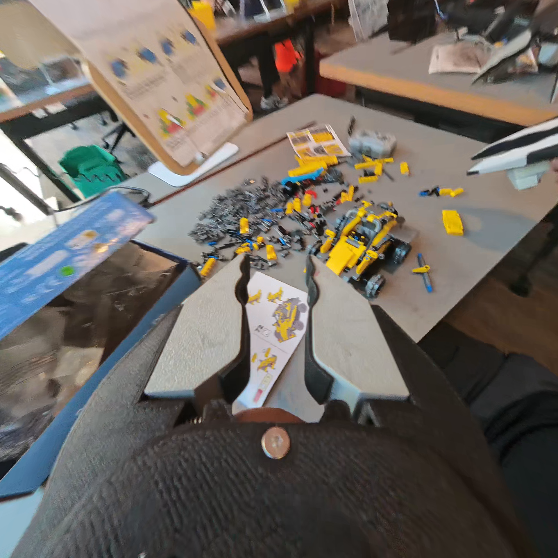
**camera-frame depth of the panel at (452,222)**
41.6 cm

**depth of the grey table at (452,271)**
36.8 cm

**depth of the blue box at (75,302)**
32.2 cm

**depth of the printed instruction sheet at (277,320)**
35.4 cm

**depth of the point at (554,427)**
27.1 cm

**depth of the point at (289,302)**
37.0 cm

